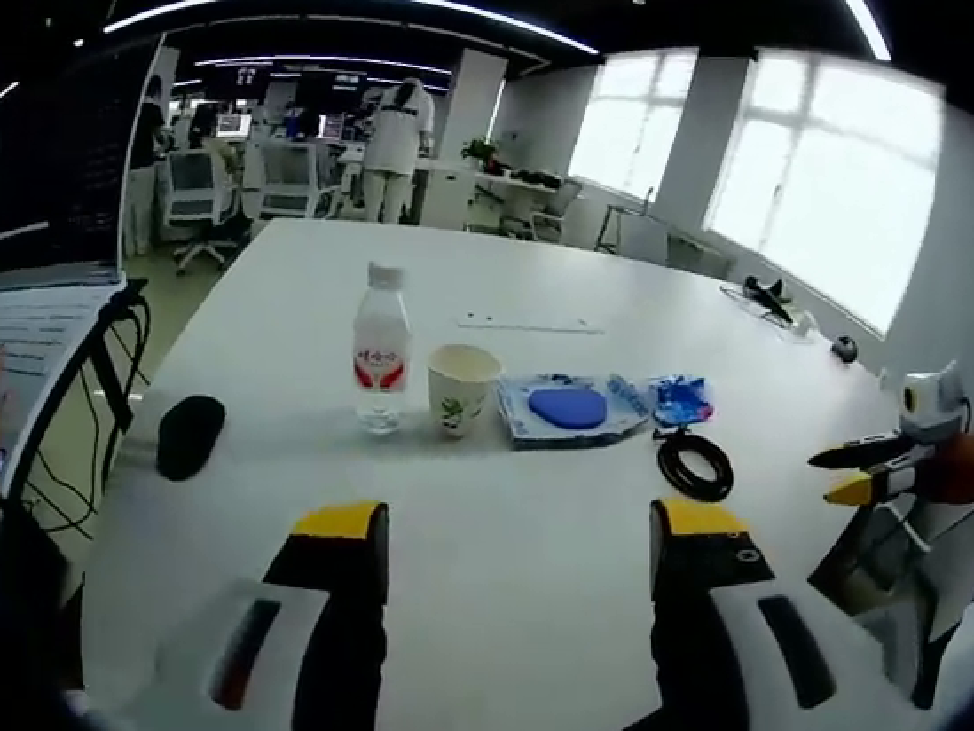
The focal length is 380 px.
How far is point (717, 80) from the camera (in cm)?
240.1
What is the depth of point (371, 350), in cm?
30.3
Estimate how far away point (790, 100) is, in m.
1.873
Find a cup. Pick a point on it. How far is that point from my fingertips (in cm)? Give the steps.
Where the fingertips would meet: pixel (514, 485), depth ≈ 12.4 cm
Cup: pixel (463, 371), depth ≈ 37.3 cm
Ahead = object depth − fingertip depth = 37.3 − 12.4 = 24.9 cm
Right of the fingertips ≈ -5.5 cm
Down from the fingertips ≈ -2.0 cm
Distance = √(ahead² + right² + down²) = √(24.9² + (-5.5)² + (-2.0)²) = 25.6 cm
